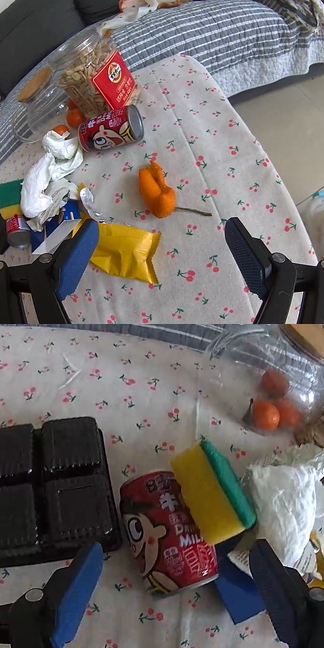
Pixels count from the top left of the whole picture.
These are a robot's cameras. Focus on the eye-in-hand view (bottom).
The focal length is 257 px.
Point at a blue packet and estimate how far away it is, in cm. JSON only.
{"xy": [237, 592], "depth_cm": 18.0}
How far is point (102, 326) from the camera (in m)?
0.289
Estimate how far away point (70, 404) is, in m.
0.234
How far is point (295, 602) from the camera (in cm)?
6.9
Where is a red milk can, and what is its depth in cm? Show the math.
Position in the image: (169, 530)
Opposite edges: (146, 473), (186, 587)
Apparent size = √((186 − 146)² + (587 − 473)²) = 121 px
True size ≈ 8.1 cm
Depth = focal length × true size / apparent size = 257 × 8.1 / 121 = 17.2 cm
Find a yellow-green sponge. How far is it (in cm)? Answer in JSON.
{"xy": [211, 492], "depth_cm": 15.0}
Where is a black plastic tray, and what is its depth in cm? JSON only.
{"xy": [44, 488], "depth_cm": 16.5}
